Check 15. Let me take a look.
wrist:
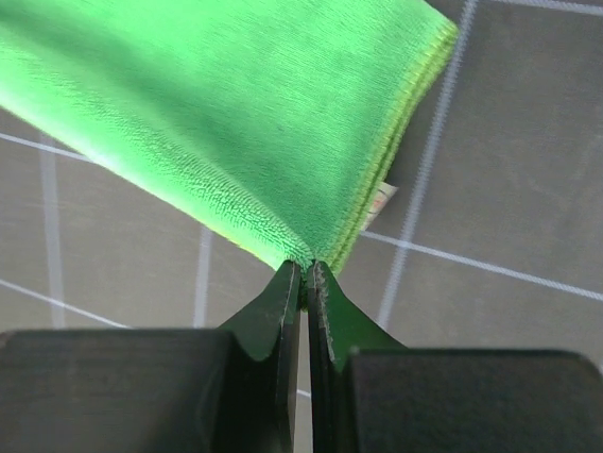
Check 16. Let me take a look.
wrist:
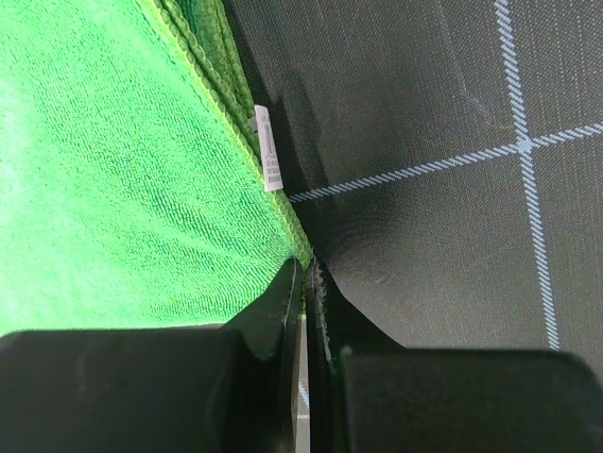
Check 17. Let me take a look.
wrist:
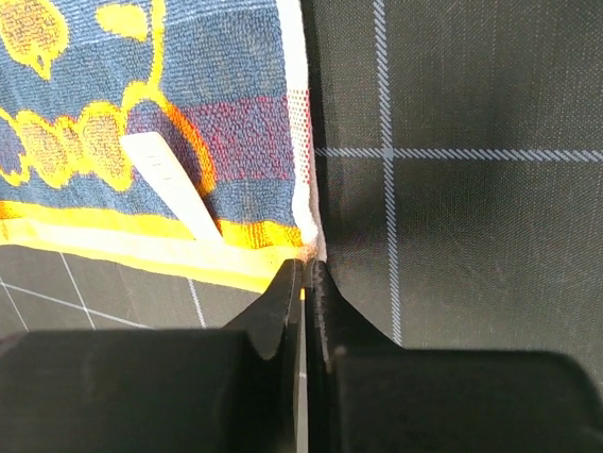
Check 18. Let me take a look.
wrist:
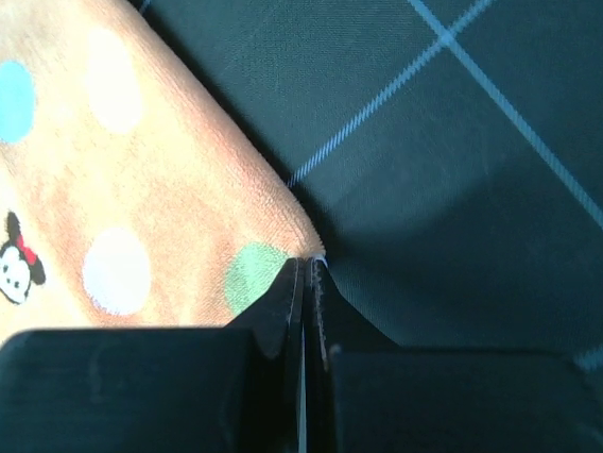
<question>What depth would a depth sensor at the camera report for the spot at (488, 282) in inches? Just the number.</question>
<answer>5.1</answer>
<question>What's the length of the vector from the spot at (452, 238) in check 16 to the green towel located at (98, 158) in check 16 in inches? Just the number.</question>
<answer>5.0</answer>
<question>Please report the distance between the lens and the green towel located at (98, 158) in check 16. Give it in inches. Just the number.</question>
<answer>6.0</answer>
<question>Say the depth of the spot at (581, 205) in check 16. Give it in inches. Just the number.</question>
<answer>4.6</answer>
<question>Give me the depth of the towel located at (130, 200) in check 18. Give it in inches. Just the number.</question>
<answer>7.7</answer>
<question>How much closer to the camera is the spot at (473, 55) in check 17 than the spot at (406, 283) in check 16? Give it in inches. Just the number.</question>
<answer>1.7</answer>
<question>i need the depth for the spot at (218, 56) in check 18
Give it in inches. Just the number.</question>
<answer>6.6</answer>
